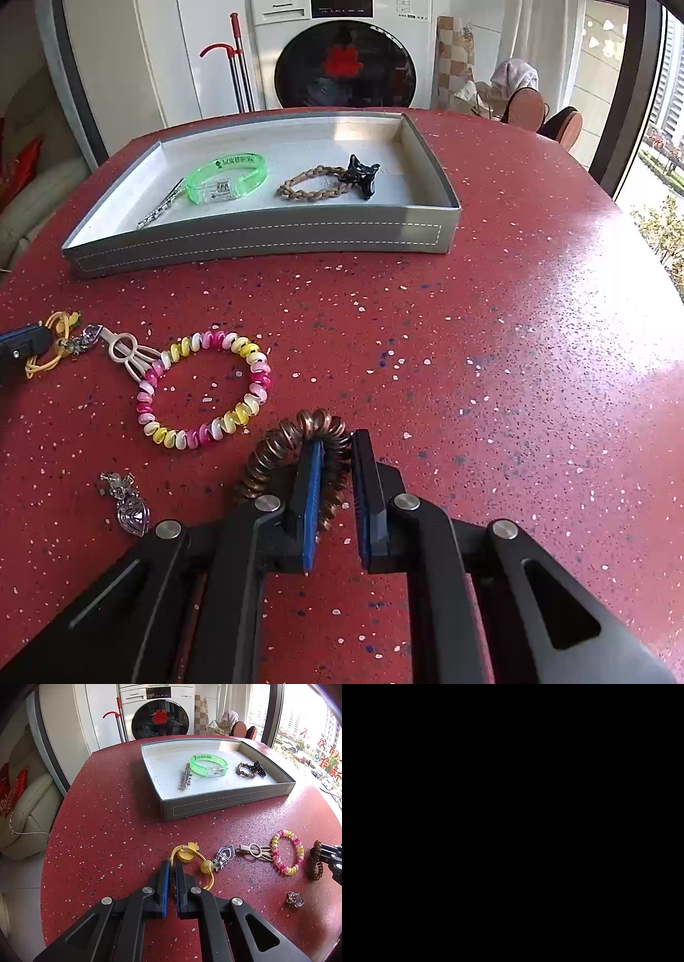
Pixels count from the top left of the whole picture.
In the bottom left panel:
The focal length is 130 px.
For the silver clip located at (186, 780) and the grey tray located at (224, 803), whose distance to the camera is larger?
The silver clip
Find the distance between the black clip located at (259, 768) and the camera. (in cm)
Around 21.7 centimetres
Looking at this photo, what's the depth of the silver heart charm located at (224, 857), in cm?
Around 12.8 centimetres
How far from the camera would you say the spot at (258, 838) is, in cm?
Around 14.4 centimetres
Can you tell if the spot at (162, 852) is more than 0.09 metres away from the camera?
Yes
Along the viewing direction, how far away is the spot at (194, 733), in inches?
Around 40.2 inches
